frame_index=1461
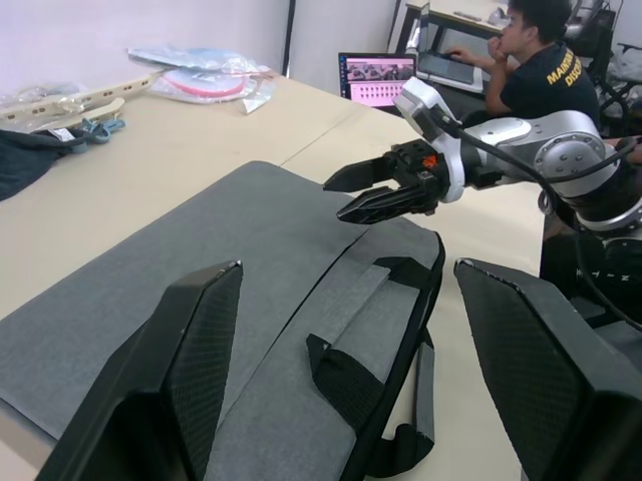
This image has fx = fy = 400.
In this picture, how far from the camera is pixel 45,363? Approx. 27.3 centimeters
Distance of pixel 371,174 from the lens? Approx. 39.6 centimeters
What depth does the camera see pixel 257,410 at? Approx. 26.5 centimeters
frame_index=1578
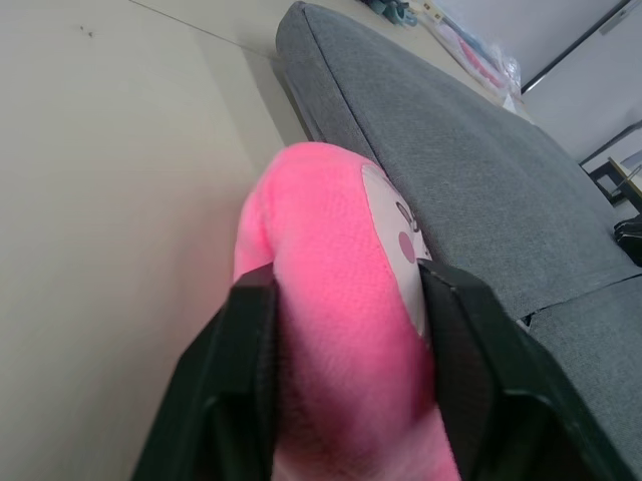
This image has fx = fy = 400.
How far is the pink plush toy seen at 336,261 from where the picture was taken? Approx. 7.9 centimeters
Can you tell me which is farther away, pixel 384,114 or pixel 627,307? Pixel 627,307
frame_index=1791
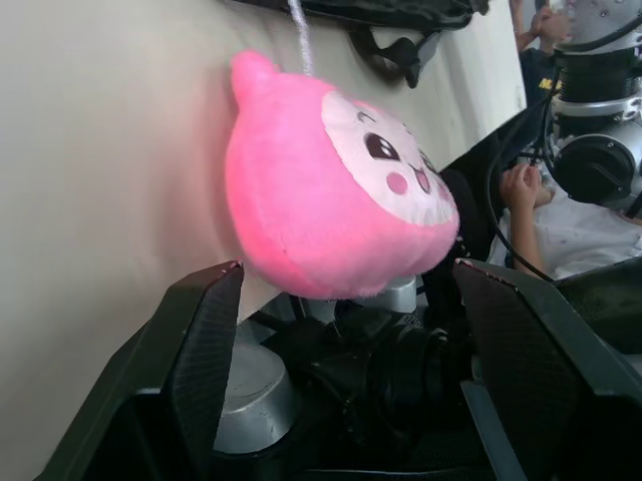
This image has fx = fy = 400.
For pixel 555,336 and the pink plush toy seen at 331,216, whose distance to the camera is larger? The pink plush toy seen at 331,216
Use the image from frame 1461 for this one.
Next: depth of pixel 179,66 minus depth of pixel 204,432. Approx. 72.9 centimeters
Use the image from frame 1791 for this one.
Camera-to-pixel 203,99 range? Approx. 14.0 centimeters
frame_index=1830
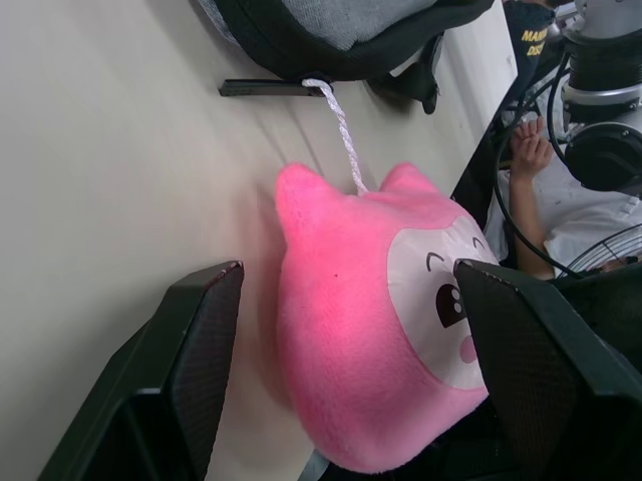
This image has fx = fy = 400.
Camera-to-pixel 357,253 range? Approx. 9.9 centimeters
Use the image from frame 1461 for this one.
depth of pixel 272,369 Approx. 28.9 centimeters
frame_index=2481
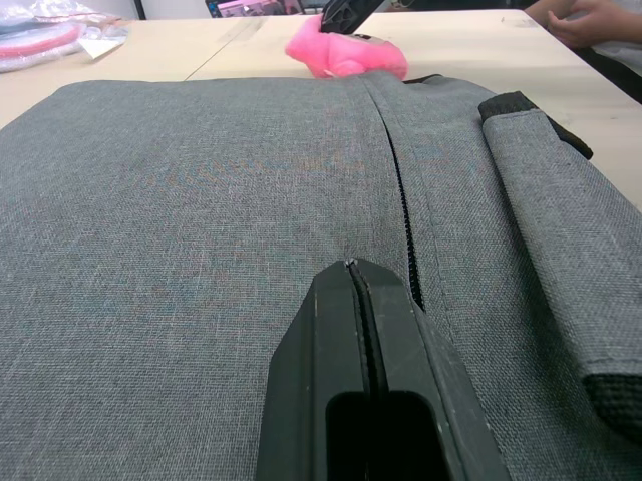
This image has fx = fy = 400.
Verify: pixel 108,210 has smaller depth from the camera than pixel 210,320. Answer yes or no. No
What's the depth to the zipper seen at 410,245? Approx. 10.7 centimeters
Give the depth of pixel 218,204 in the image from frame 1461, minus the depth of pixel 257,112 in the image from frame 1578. 23.1 centimeters
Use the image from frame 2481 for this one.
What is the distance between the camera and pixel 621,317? Approx. 7.6 centimeters
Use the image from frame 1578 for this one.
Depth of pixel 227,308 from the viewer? Approx. 6.7 centimeters
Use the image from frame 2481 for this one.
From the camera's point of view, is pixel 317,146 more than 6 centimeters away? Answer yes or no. Yes
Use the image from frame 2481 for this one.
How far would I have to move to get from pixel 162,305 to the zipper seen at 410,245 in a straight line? Approx. 6.6 centimeters
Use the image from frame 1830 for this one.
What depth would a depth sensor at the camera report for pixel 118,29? Approx. 10.0 centimeters
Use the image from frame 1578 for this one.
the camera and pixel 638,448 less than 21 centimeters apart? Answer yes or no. Yes
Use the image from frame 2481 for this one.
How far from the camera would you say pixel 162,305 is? Approx. 9.9 centimeters
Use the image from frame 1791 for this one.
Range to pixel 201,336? Approx. 6.8 centimeters
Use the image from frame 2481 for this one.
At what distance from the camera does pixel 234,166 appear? Approx. 13.9 centimeters
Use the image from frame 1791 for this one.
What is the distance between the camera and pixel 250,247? Approx. 11.7 centimeters
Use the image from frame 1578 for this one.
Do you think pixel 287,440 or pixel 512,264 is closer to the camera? Pixel 287,440
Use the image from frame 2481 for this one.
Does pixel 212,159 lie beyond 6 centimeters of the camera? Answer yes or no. Yes
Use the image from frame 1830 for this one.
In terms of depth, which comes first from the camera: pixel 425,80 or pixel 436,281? Pixel 436,281
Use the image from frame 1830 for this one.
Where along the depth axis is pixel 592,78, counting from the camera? Approx. 32.5 centimeters
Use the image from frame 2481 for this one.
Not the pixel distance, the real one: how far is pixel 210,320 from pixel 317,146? Approx. 7.7 centimeters
